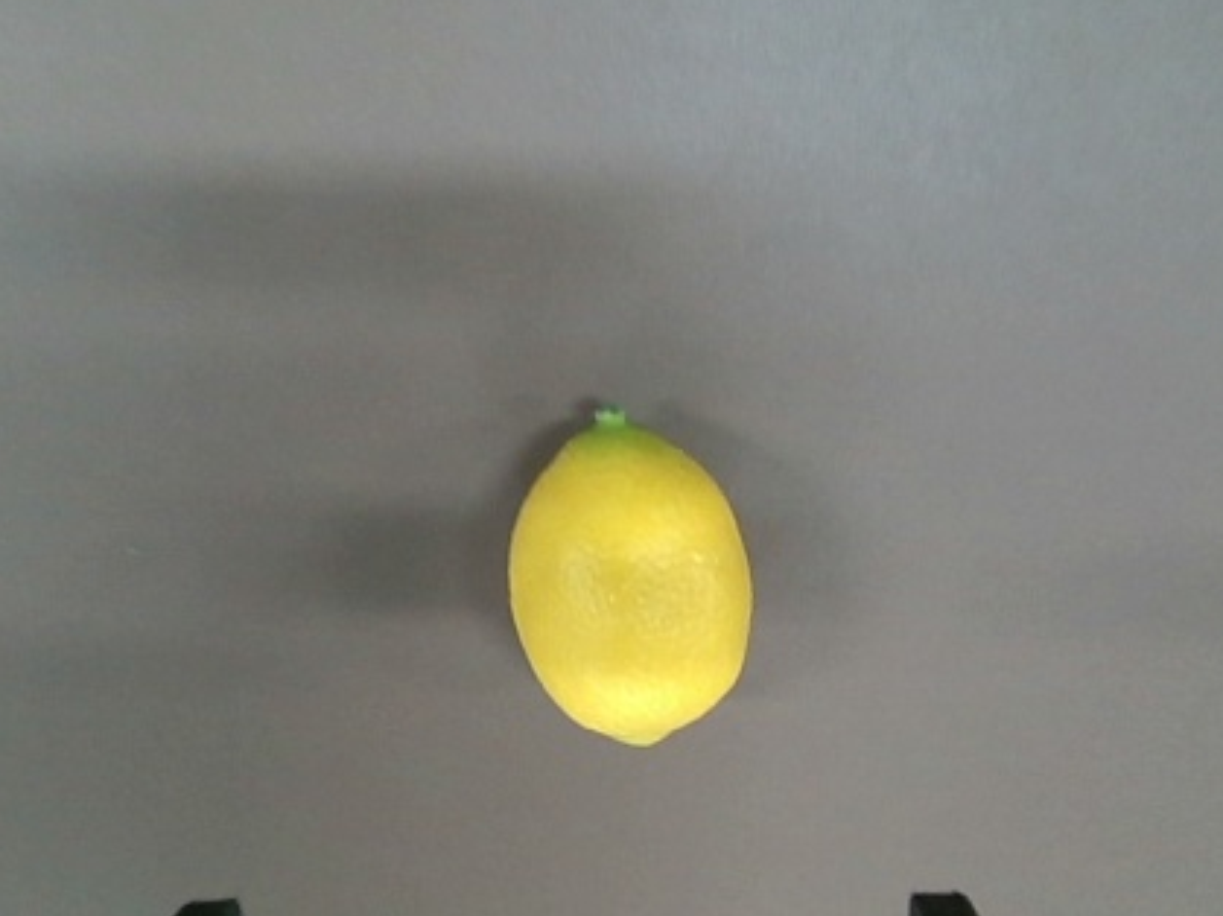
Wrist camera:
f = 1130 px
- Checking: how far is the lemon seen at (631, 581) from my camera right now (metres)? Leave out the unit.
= 0.278
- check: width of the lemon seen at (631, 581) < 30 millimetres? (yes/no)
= no
